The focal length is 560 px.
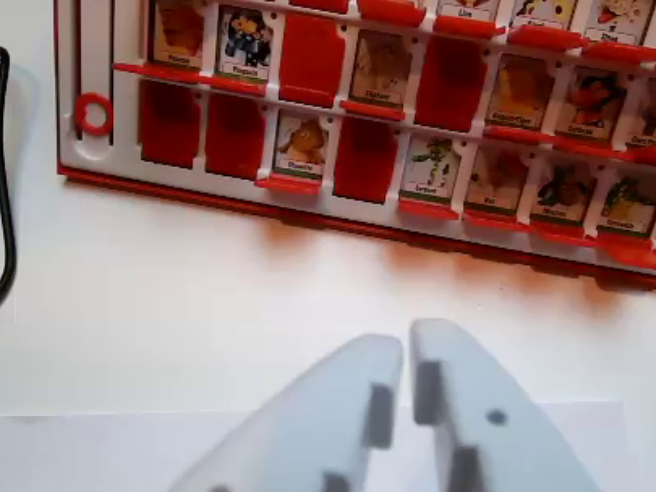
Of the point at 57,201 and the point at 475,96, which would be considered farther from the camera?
the point at 57,201

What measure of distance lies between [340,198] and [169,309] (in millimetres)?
96

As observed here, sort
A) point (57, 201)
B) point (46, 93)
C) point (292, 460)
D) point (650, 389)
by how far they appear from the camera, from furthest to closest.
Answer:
point (46, 93) > point (57, 201) > point (650, 389) > point (292, 460)

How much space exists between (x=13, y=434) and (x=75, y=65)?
16.5 centimetres

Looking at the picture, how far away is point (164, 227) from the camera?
0.919 ft

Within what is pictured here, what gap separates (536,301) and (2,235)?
258mm

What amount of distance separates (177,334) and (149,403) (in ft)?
0.106

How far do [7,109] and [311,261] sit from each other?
185mm

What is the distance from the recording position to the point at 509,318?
0.262 meters

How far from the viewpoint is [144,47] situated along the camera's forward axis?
264 mm

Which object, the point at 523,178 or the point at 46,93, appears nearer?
the point at 523,178

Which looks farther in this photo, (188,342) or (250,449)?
(188,342)

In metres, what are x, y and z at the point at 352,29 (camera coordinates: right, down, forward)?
(0.011, -0.094, 0.250)

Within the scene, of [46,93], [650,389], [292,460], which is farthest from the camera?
[46,93]

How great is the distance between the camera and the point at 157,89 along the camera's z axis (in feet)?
0.879

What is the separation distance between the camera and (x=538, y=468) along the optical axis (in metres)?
0.067

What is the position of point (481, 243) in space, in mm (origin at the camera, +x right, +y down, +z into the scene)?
(75, -1, 271)

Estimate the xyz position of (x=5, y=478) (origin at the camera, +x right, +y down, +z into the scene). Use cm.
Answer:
(-12.7, 9.2, 22.1)

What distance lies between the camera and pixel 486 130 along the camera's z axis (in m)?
0.251

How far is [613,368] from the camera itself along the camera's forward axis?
250 mm

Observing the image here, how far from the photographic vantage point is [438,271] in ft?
0.897

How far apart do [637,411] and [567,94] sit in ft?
0.472

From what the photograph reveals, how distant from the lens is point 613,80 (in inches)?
9.57
